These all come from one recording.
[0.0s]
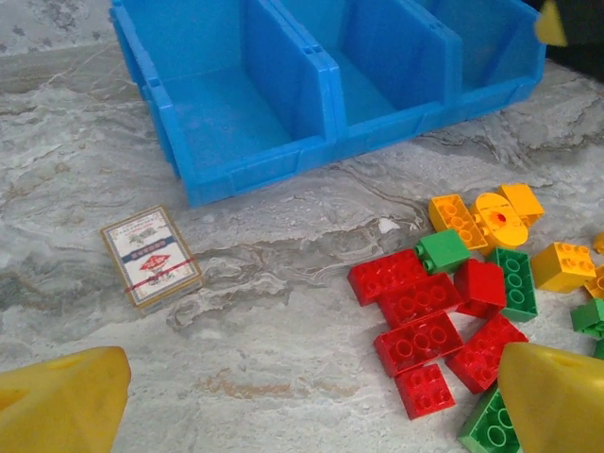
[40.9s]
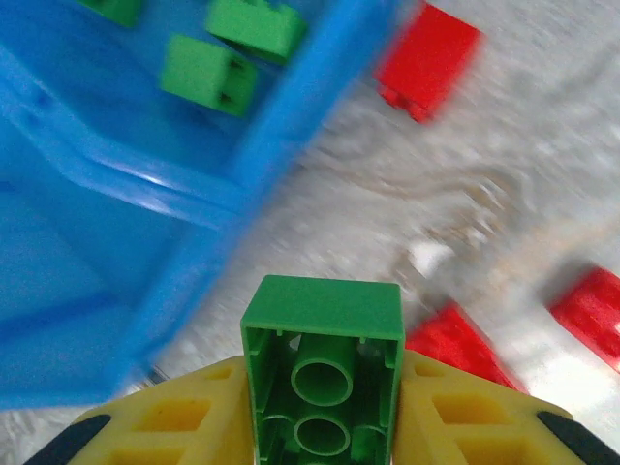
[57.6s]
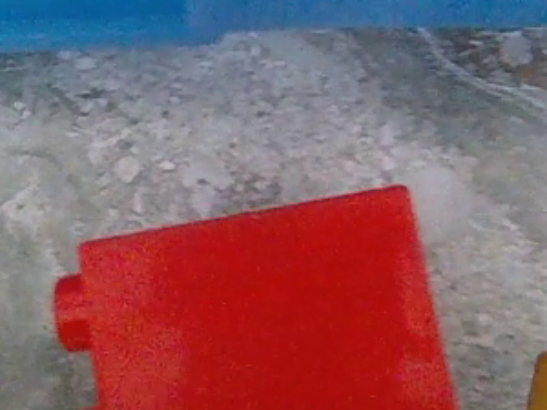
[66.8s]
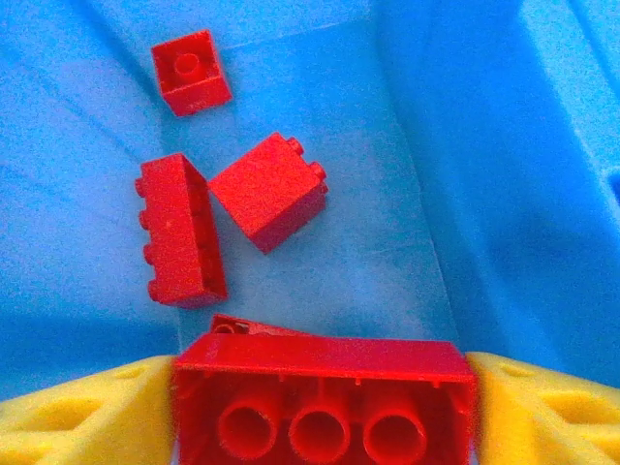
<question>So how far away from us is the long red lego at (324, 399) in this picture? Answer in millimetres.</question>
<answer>80 millimeters.</answer>
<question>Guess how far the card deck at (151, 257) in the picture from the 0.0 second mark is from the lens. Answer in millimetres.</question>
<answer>315 millimeters.</answer>
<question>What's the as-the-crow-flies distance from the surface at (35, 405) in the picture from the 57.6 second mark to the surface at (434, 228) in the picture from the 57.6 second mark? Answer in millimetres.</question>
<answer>67 millimeters.</answer>
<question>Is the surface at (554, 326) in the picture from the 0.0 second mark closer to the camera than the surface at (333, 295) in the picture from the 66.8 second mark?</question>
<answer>No.</answer>
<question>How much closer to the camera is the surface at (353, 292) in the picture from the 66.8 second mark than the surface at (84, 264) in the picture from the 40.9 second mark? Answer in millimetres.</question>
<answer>116 millimeters.</answer>
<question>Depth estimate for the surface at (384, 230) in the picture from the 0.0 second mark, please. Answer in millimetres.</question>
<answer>377 millimeters.</answer>
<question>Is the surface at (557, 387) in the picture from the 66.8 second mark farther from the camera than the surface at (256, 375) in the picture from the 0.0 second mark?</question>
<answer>No.</answer>
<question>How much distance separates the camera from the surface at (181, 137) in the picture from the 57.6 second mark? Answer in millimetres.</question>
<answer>114 millimeters.</answer>
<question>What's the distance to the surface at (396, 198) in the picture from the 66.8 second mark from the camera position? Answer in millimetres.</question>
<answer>186 millimeters.</answer>
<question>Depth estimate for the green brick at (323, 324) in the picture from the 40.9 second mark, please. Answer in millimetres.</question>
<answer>73 millimeters.</answer>
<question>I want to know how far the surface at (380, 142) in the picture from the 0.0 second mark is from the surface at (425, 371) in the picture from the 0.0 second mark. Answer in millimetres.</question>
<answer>239 millimeters.</answer>
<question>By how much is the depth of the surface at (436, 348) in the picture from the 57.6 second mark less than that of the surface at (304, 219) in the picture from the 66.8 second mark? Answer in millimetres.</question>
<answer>103 millimeters.</answer>
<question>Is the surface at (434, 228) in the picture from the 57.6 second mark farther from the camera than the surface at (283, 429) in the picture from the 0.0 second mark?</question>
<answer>No.</answer>
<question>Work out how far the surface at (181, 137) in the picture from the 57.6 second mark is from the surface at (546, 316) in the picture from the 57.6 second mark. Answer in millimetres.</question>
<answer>62 millimeters.</answer>
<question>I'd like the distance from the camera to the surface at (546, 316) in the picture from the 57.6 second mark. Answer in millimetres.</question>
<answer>112 millimeters.</answer>
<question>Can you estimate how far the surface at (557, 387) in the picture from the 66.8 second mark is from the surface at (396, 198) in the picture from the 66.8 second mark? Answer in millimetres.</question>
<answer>125 millimeters.</answer>
